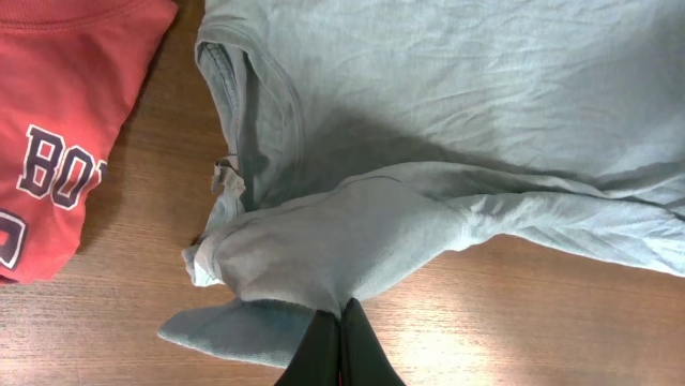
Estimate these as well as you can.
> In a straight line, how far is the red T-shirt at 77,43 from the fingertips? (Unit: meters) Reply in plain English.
I estimate 0.244 meters.
